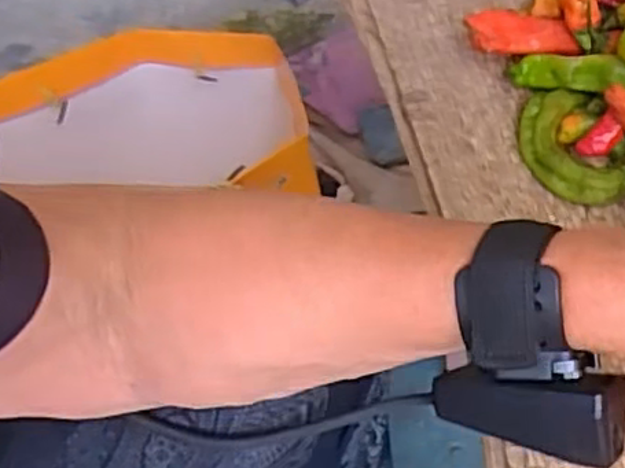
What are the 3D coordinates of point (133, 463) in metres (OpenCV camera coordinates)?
(-0.062, 0.084, 0.355)

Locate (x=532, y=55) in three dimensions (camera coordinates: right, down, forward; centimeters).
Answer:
(13.5, -10.9, 48.0)

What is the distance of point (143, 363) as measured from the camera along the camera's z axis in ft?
1.04

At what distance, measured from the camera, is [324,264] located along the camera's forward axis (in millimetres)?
294

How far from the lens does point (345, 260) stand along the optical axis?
0.29 m

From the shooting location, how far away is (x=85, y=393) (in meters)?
0.33

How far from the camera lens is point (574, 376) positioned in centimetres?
28.8

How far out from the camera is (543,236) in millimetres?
274

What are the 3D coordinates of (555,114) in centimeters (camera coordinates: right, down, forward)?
(14.6, -7.1, 47.2)

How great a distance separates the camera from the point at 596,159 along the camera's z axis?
0.46 metres

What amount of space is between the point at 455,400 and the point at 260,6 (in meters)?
0.66

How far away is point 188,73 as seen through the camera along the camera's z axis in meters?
0.79

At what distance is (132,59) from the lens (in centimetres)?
79.3

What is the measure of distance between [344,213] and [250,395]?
75 mm
